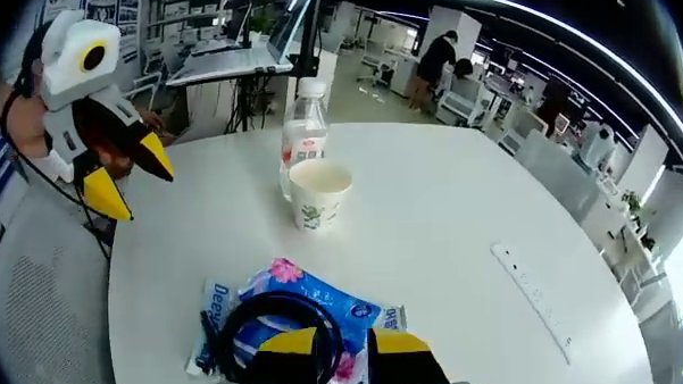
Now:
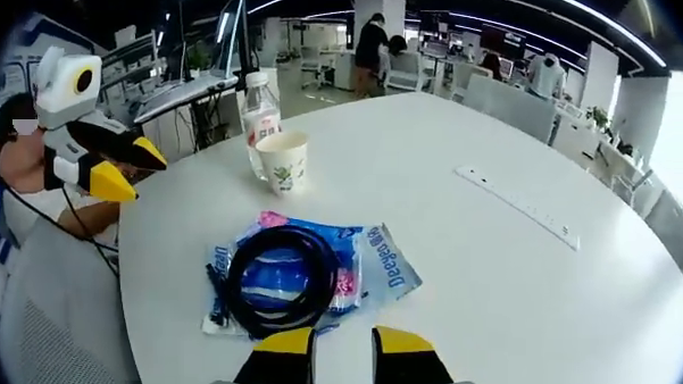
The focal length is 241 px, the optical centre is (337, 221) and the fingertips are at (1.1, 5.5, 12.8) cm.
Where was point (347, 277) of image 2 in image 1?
[348, 363]
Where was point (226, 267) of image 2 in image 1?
[222, 315]
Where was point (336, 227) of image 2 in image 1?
[352, 298]
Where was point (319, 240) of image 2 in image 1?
[328, 319]
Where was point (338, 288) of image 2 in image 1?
[336, 371]
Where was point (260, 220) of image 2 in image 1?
[272, 268]
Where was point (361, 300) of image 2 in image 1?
out of view
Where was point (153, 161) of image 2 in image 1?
[160, 170]
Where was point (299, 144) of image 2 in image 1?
[338, 189]
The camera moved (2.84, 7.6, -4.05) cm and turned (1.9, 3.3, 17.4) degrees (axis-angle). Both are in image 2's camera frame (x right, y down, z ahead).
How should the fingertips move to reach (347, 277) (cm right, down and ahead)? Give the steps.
In image 1: (348, 363)
Lens distortion: too large to triangulate
Estimated depth ≈ 22.0 cm
Right of the camera = (x - centre x) · depth / focal length = (347 - 337) · 22.0 / 241 = 0.9 cm
Down from the camera = (y - centre y) · depth / focal length = (277 - 221) · 22.0 / 241 = 5.1 cm
From the fingertips = (right, down, depth) - fingertips = (0.9, 5.1, 22.0) - (1.1, 5.5, 12.8) = (-0.2, -0.4, 9.2) cm
Between the fingers? no
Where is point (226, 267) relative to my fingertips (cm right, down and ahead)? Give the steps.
In image 1: (222, 315)
Lens distortion: too large to triangulate
Estimated depth ≈ 22.2 cm
Right of the camera ≈ -11.2 cm
Down from the camera ≈ 4.6 cm
From the fingertips = (right, down, depth) - fingertips = (-11.2, 4.6, 22.2) - (1.1, 5.5, 12.8) = (-12.3, -0.9, 9.4) cm
Between the fingers? no
